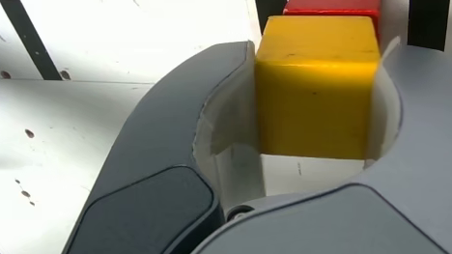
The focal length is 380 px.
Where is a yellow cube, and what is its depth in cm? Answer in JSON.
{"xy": [317, 61], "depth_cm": 11.4}
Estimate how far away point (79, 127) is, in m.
0.323
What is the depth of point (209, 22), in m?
0.225
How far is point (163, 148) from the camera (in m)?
0.080
